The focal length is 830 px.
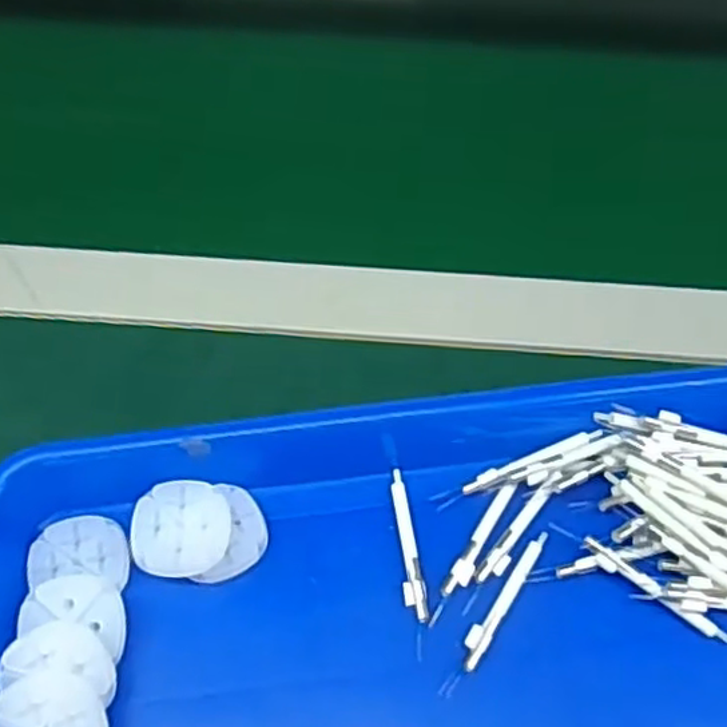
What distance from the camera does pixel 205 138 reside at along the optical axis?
830 mm

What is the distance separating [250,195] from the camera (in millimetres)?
866

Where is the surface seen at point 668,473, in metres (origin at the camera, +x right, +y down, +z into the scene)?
(0.117, 0.042, 0.315)

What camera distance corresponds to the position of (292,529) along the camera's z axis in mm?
315

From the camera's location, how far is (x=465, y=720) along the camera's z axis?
0.281m

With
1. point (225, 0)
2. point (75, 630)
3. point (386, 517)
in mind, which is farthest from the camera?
point (225, 0)

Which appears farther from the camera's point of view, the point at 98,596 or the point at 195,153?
the point at 195,153

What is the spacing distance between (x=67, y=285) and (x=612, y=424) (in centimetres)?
24.5

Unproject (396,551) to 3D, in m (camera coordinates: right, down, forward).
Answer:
(0.012, 0.071, 0.310)

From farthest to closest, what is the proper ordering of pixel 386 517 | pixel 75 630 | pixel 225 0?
pixel 225 0
pixel 386 517
pixel 75 630

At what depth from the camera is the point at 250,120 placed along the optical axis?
0.838 m

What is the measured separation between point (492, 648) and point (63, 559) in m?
0.158

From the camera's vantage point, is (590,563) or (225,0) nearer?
(590,563)

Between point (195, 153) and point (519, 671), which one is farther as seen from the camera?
point (195, 153)

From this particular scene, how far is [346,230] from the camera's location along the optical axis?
2.953 ft

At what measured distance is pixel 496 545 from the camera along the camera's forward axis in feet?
1.018

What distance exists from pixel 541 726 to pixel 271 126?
69.1cm

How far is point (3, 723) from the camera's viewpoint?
10.39 inches

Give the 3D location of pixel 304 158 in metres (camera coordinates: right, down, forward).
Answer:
(-0.062, -0.215, 0.868)

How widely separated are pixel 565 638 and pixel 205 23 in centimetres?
69.0

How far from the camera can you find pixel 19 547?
0.299 metres

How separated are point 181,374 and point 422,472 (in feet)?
0.366

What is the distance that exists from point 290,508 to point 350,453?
33 mm
